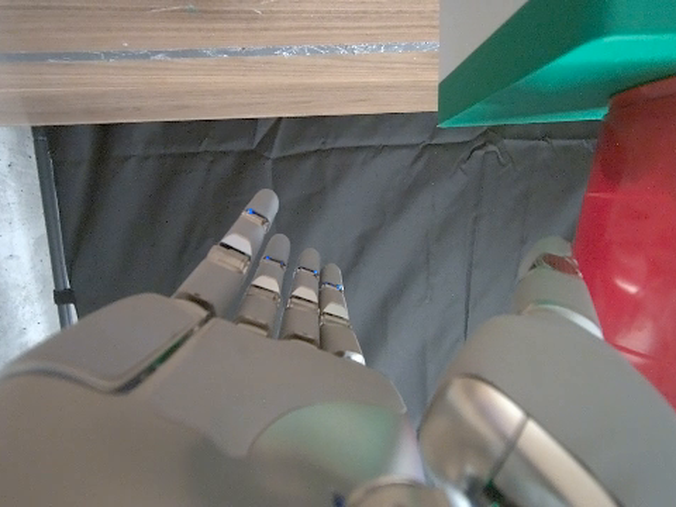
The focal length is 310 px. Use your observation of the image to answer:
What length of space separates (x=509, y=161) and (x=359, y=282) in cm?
35.8

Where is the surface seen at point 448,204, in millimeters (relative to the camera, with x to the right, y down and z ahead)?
(214, -86, 606)

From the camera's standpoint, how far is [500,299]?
66.0cm

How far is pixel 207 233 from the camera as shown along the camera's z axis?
1.827 ft

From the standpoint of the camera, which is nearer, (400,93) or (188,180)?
(400,93)

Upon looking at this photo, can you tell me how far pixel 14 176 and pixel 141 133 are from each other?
0.742ft

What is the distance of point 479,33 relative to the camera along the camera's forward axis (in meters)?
0.131

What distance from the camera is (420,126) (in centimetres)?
56.8

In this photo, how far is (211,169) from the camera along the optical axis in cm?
53.8

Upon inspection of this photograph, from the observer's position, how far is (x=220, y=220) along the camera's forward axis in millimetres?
555

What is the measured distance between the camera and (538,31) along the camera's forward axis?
9.5 cm

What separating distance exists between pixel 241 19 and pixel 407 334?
56.9cm

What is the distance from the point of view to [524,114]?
0.160 m

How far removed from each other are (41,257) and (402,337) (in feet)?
2.229

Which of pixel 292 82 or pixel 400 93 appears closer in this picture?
pixel 292 82

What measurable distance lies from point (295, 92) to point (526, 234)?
1.714 feet

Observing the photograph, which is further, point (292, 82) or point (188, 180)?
point (188, 180)

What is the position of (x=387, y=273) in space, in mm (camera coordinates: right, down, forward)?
(99, 38, 619)

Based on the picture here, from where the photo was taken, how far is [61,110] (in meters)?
0.416

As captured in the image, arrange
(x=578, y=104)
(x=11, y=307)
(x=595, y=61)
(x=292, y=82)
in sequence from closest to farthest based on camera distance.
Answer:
(x=595, y=61), (x=578, y=104), (x=292, y=82), (x=11, y=307)

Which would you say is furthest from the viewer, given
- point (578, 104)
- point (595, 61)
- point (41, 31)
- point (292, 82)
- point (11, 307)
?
point (11, 307)

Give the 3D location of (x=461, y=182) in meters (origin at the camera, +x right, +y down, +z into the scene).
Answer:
(0.236, -0.125, 0.601)
